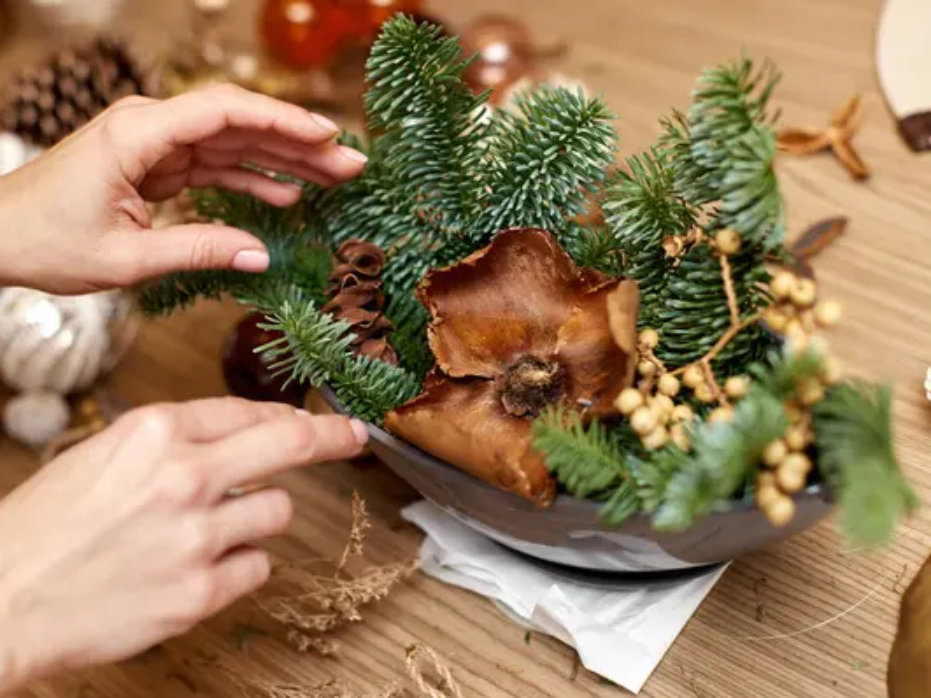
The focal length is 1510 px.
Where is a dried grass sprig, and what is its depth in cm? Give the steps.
Location: (334, 591)
Opposite edges: (288, 637), (370, 528)
Apparent size = √((370 − 288)² + (637 − 528)²) = 136 px
True size ≈ 5.8 cm
Depth = focal length × true size ÷ apparent size = 1510 × 5.8 ÷ 136 = 64.4 cm
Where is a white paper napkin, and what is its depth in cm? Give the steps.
Location: (563, 600)
Opposite edges: (402, 512), (672, 639)
Apparent size = √((672 − 402)² + (639 − 512)²) = 298 px
True size ≈ 12.3 cm
Depth = focal length × true size ÷ apparent size = 1510 × 12.3 ÷ 298 = 62.3 cm
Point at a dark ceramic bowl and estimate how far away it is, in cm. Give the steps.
Location: (582, 519)
Opposite edges: (323, 393), (814, 523)
Apparent size = √((814 − 323)² + (523 − 393)²) = 508 px
True size ≈ 19.1 cm
Depth = focal length × true size ÷ apparent size = 1510 × 19.1 ÷ 508 = 56.8 cm
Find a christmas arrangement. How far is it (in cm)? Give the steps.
Location: (567, 297)
Opposite edges: (204, 192), (888, 418)
Apparent size = √((888 − 204)² + (418 − 192)²) = 720 px
True size ≈ 27.7 cm
Depth = focal length × true size ÷ apparent size = 1510 × 27.7 ÷ 720 = 58.1 cm
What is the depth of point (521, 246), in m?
0.58
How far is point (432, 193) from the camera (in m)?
0.64
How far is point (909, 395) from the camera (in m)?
0.69
